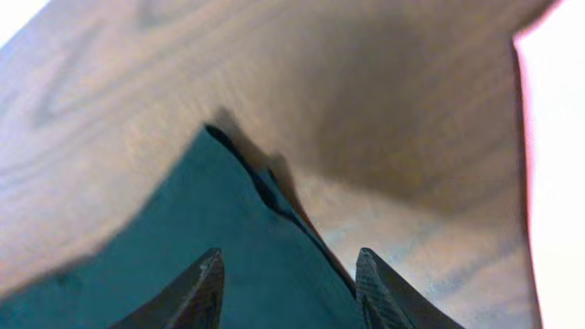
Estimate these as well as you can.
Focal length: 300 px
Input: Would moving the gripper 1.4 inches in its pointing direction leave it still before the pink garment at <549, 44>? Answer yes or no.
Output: Yes.
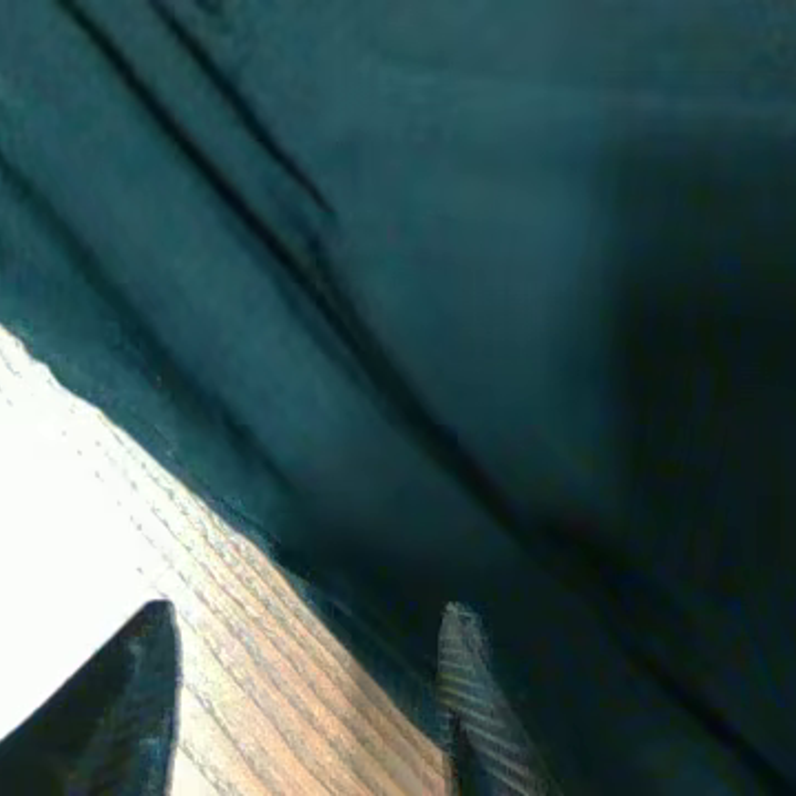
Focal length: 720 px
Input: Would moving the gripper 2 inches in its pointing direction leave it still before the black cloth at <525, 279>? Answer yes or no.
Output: Yes.
